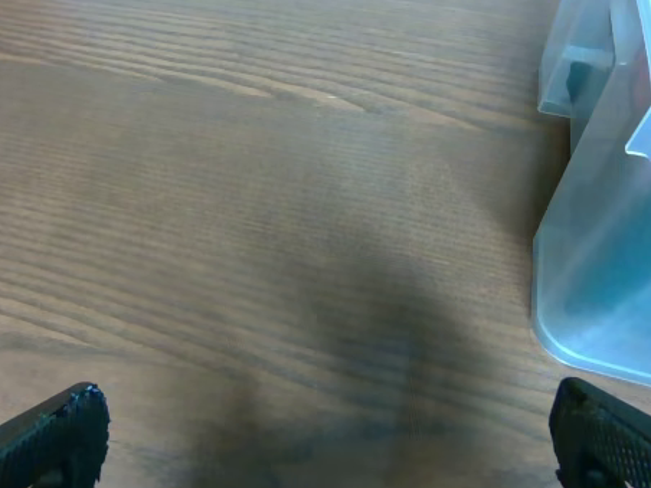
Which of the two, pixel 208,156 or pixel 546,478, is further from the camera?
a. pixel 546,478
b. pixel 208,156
b
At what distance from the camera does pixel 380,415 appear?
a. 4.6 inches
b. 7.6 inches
b
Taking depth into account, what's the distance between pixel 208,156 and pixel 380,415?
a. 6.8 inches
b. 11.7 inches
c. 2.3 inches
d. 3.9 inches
a
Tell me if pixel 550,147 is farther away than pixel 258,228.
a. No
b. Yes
b
